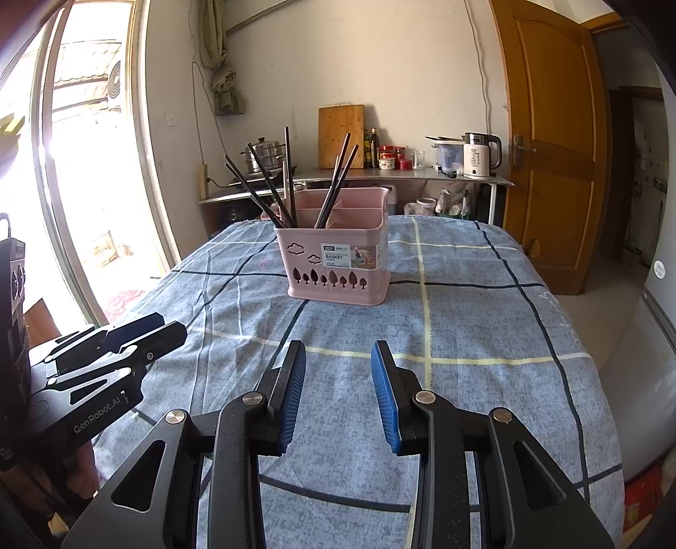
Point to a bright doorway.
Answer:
(84,168)

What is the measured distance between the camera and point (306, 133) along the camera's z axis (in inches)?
62.32

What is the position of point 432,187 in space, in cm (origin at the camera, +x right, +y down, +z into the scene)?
(63.8, -63.7, 155.6)

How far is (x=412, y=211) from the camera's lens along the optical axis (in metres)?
1.547

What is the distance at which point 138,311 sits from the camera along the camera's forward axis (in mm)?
391

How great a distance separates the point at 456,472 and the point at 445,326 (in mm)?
269

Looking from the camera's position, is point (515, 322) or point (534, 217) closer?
point (515, 322)

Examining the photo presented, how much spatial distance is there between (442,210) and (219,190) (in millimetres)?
1485

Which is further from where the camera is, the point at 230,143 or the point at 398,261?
the point at 230,143

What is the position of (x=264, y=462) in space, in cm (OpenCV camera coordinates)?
(-6.1, 15.2, 17.8)

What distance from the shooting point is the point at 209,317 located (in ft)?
1.174

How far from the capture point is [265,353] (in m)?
0.294

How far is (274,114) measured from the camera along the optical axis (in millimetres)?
1541

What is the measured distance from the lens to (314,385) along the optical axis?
249mm

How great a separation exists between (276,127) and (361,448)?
193.9 cm

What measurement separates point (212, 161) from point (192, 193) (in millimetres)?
293

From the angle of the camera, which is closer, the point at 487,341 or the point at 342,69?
the point at 487,341

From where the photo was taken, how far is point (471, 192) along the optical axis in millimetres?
1425
